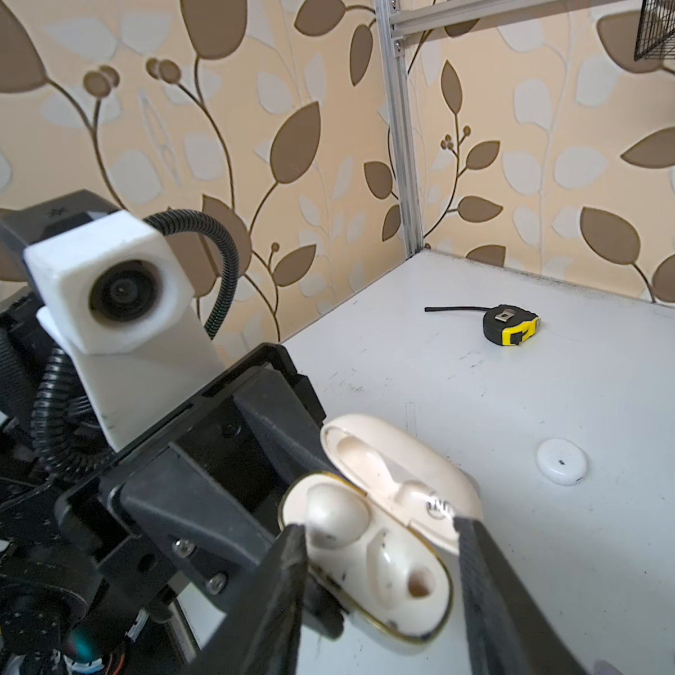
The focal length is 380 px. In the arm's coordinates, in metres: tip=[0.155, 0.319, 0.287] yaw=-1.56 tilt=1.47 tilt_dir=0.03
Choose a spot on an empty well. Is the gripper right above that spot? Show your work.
Empty well: at (419, 585)
Where the gripper would land: (384, 563)
Offset right in the image ≈ 0.008 m
Offset up in the image ≈ -0.003 m
Image right, in the arm's axes = (cos(yaw), sin(yaw)) = (cos(-1.56), sin(-1.56)) = (0.011, -1.000)
Image up, in the arm's axes = (-sin(yaw), cos(yaw)) = (1.000, 0.011)
Move = offset right × image right + offset up × image up = 0.008 × (0.011, -1.000) + (-0.003) × (1.000, 0.011) = (-0.003, -0.008) m
Target = tip + move = (0.155, 0.319) + (-0.003, -0.008) = (0.152, 0.311) m
Length of the move = √((-0.003)² + (-0.008)²) = 0.009 m
Lined up (within 0.02 m)? 0.009 < 0.02, so yes
